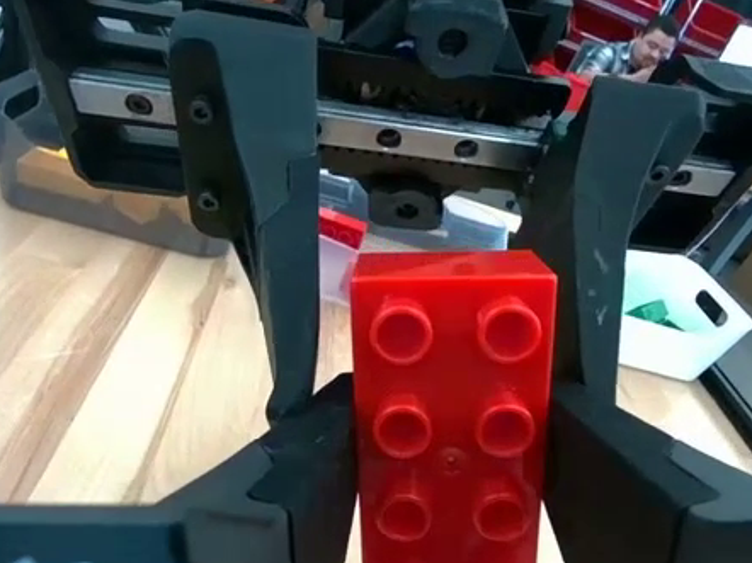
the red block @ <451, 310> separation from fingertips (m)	0.029
